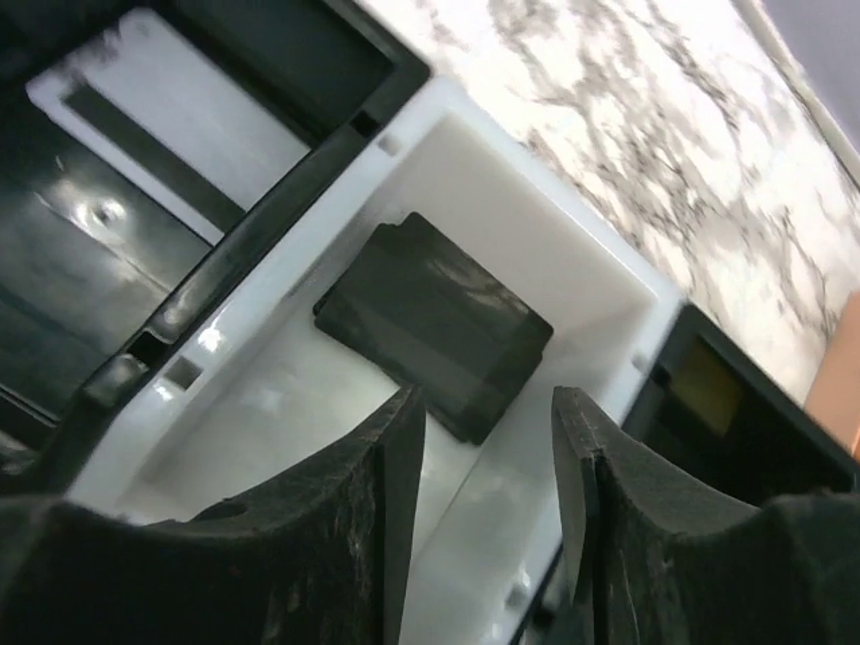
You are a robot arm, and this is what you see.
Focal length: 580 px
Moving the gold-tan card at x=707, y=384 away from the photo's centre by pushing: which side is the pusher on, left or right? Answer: left
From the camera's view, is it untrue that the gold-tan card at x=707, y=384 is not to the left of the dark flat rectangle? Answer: no
